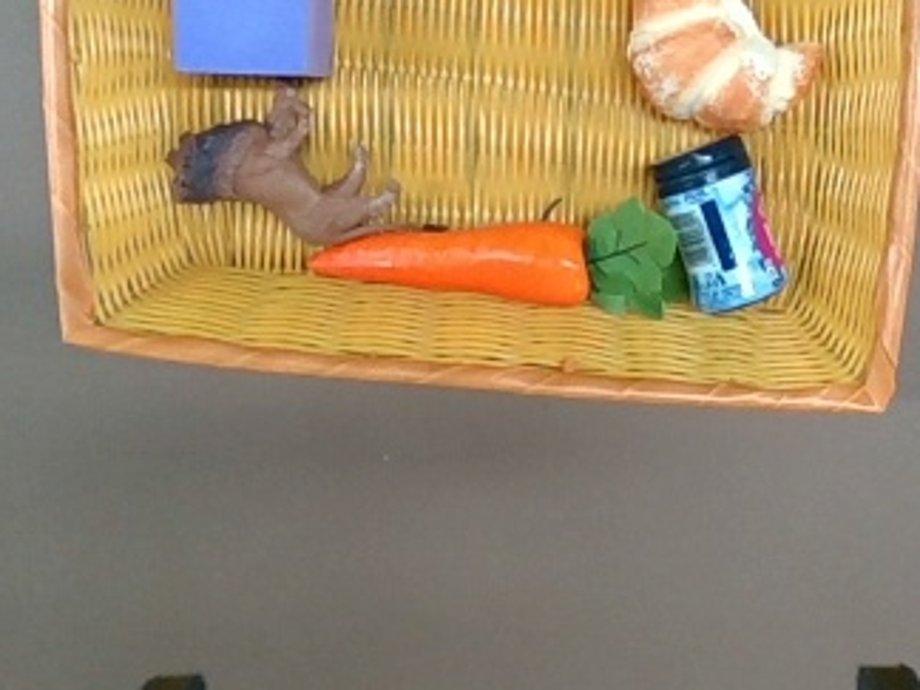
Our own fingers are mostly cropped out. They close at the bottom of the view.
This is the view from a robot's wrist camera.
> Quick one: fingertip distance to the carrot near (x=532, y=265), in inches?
14.9 in away.
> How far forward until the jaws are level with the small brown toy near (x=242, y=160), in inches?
That'd be 15.0 in.
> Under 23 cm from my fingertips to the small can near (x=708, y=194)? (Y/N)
N.
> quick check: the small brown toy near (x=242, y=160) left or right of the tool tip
My answer: left.
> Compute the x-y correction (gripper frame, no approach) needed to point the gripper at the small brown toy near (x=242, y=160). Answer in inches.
It's 6.5 in left and 3.0 in up in the gripper's frame.
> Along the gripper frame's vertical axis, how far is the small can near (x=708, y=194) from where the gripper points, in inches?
The gripper's vertical error to the small can near (x=708, y=194), expressed in its own frame, is 2.4 in up.
